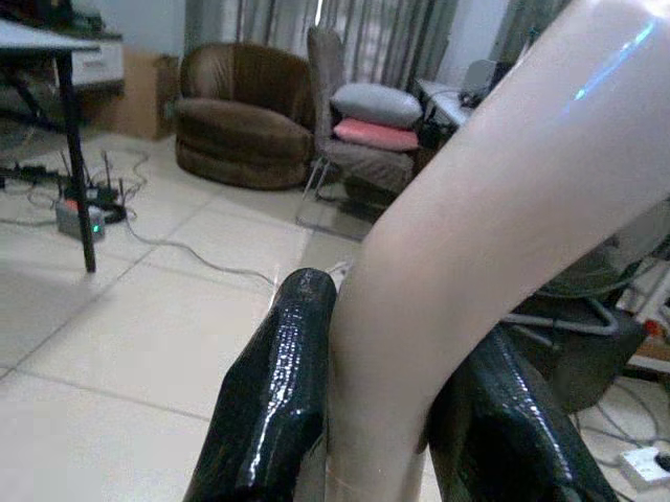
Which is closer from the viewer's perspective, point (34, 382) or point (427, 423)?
point (427, 423)

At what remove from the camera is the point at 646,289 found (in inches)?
45.91

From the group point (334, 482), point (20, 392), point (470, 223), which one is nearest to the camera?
point (470, 223)

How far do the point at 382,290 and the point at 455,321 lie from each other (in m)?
0.011

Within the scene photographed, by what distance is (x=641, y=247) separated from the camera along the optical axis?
0.916 metres

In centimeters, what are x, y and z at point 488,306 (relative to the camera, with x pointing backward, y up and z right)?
(-6.1, -0.9, 2.2)

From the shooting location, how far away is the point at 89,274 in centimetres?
126.5

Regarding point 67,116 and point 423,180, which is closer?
point 423,180

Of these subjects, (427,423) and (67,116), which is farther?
(67,116)

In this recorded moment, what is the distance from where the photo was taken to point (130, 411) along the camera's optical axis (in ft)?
3.010

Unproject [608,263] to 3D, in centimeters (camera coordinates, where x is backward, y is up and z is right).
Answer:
(-92.8, -3.5, 59.6)

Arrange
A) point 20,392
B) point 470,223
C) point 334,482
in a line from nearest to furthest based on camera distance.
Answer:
point 470,223 → point 334,482 → point 20,392

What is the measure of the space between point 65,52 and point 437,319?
3.918 feet

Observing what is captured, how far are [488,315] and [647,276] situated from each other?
141.3cm

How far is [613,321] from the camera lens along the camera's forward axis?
99.2cm

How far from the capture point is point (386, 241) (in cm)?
6.4

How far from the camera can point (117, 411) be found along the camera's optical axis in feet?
2.992

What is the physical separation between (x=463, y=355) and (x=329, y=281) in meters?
0.034

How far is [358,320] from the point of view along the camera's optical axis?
0.216ft

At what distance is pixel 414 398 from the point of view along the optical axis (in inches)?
2.63

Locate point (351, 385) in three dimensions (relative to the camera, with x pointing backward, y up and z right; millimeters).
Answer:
(-70, -23, 2)

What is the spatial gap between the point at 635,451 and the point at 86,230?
156.9 cm
